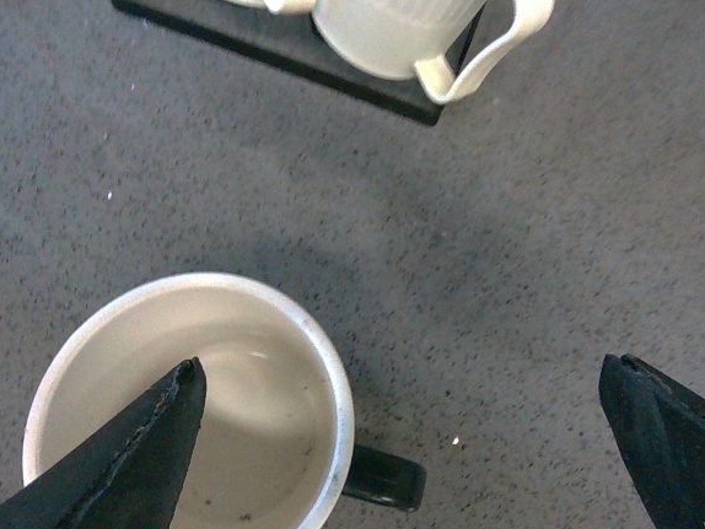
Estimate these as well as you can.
> If you stretched a string from point (362,257) straight to point (156,366), how long would it be? Don't use digits.
One hundred twenty-four millimetres.
> Find the depth of point (581,27). Don't use digits.
Three hundred sixty millimetres.
> what depth is point (156,366) at
Don't use digits.
One hundred ninety-two millimetres.
> In terms of depth, which comes first from the camera: point (571,248) or the cup at (254,405)?
The cup at (254,405).
> Depth to point (307,433), please. Don't use digits.
Two hundred thirty-five millimetres.
> Of point (188,356) and point (362,257), which has the smaller depth?
Point (188,356).
> Give me the depth of point (607,201). Don't use digits.
Three hundred three millimetres.
> Estimate the real-world distance between the cup at (254,405) and point (607,201). Don't use digits.
Two hundred forty-one millimetres.
